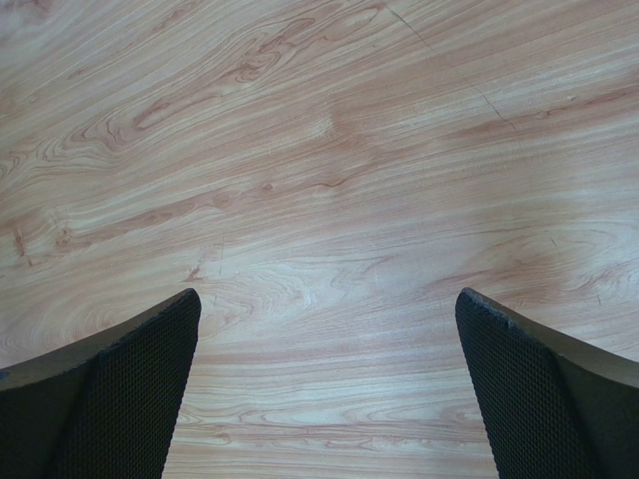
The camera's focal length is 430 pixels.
Input: depth from camera for pixel (401, 41)
Output: 293 millimeters
Input: depth from camera for pixel (282, 290)
Output: 346 millimeters
Input: depth from camera for pixel (23, 269)
Output: 522 millimeters
Input: depth from camera for pixel (140, 293)
Output: 426 millimeters
Input: depth from camera for pixel (351, 390)
Output: 320 millimeters
Input: depth from camera for pixel (315, 334)
Output: 333 millimeters
Input: Is pixel (239, 165) more distant from the camera than 240 millimeters?
Output: yes
Input: How far apart are pixel (351, 390) and pixel (315, 334) in real space, point to point?
Output: 49 millimeters
